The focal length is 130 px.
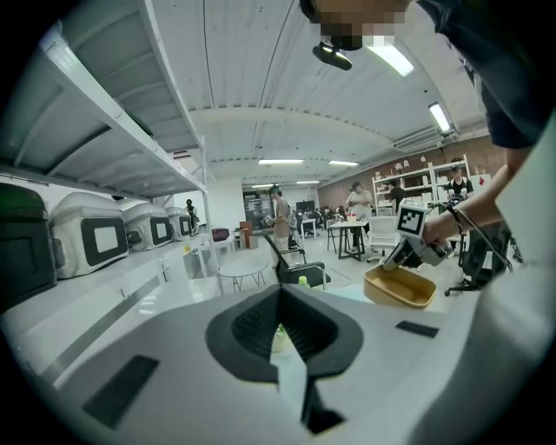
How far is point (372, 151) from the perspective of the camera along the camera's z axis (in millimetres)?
3501

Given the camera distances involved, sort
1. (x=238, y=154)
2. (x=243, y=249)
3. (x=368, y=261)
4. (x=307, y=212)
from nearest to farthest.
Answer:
(x=368, y=261) → (x=238, y=154) → (x=243, y=249) → (x=307, y=212)

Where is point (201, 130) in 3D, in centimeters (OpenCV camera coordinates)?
(-143.0, -168.3, 194.4)

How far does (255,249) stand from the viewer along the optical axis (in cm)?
421.9

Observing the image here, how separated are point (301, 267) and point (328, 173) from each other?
505.2 centimetres

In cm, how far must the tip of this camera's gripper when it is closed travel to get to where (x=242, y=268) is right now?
114.3

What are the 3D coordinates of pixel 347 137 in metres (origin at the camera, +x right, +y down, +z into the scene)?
(1.755, -2.117, 2.766)

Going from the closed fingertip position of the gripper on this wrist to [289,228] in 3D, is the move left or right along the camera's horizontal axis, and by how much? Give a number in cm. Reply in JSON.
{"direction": "right", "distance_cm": 19.5}

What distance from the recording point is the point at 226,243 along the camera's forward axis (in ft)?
6.96

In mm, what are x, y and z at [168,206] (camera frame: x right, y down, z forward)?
(-1086, -144, 1067)

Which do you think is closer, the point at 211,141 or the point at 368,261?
the point at 368,261

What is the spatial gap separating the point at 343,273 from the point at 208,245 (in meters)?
2.30

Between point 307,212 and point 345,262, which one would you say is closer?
point 345,262

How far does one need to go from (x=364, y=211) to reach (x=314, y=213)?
2614 mm

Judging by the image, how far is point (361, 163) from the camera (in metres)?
4.45

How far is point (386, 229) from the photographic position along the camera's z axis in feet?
5.71

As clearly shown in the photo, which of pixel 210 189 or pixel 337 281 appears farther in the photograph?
pixel 210 189

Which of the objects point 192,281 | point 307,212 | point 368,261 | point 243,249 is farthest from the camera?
point 307,212

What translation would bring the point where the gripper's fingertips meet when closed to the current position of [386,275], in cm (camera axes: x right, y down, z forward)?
(28.7, 9.5, 17.2)

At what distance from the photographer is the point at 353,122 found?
2.14m

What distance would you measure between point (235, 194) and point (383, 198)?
5431mm

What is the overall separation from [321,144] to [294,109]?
1590 mm

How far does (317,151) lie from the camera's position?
3.58 m

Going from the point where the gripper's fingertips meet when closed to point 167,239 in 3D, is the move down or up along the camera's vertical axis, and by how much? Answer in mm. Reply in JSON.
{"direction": "down", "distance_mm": 59}

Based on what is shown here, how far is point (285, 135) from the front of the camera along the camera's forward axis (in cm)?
261.4

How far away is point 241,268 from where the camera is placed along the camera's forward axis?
1.16 metres

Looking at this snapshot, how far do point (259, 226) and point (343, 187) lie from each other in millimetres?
3918
